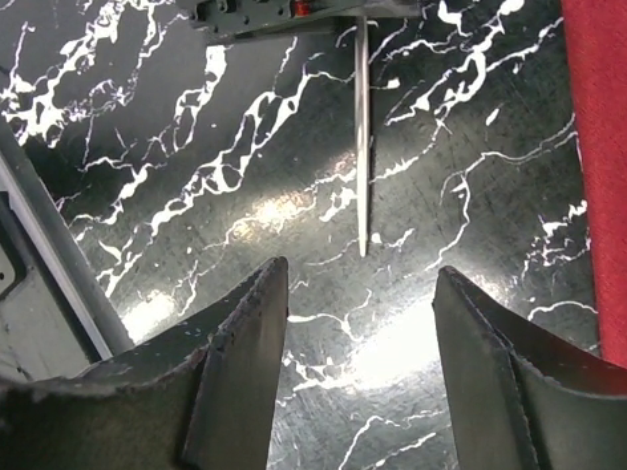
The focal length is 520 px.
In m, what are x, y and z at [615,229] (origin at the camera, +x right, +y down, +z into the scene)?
(0.148, -0.003, 0.242)

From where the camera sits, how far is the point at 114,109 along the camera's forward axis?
14.83 inches

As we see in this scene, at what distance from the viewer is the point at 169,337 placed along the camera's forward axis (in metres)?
0.095

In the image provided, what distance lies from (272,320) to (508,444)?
70 millimetres

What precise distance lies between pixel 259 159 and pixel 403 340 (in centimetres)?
14.3

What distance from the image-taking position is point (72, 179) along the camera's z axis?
1.311ft

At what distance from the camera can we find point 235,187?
13.49 inches

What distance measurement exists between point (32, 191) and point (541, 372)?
1.411 ft

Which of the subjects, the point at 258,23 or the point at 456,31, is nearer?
the point at 258,23

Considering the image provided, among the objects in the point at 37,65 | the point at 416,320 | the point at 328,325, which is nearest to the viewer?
the point at 416,320

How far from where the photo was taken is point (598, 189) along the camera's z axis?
0.243m

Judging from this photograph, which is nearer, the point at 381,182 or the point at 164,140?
the point at 381,182

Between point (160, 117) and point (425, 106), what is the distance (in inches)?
7.24

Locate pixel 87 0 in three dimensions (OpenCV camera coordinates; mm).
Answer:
(-162, -168, 378)

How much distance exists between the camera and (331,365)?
32.7 cm

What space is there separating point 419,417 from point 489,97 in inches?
7.42

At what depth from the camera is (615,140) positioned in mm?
238

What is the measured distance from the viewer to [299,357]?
0.336 meters

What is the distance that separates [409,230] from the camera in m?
0.298

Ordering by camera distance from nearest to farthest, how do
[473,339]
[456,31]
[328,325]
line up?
[473,339]
[456,31]
[328,325]

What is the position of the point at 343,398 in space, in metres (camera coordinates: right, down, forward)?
(0.019, 0.101, 0.326)

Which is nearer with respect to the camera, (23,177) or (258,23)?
(258,23)

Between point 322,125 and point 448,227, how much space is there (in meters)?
0.098
